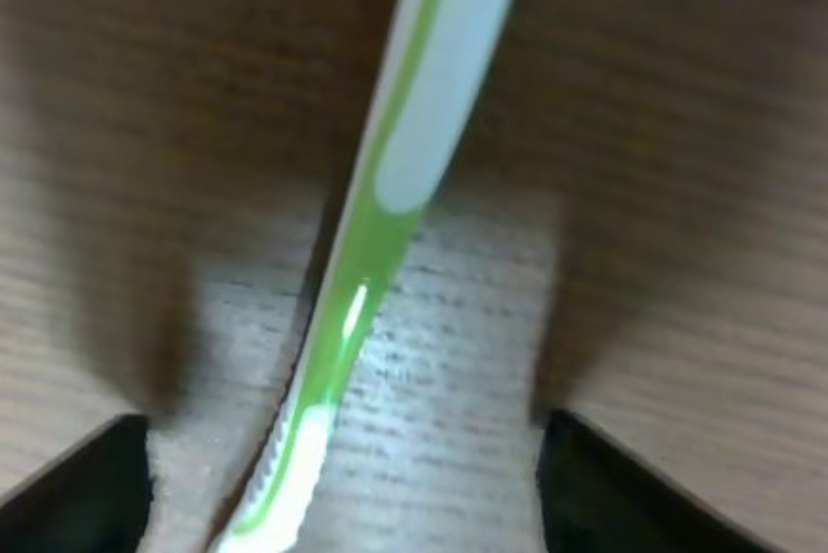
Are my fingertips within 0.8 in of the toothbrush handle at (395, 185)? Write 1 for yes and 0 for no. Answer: 0
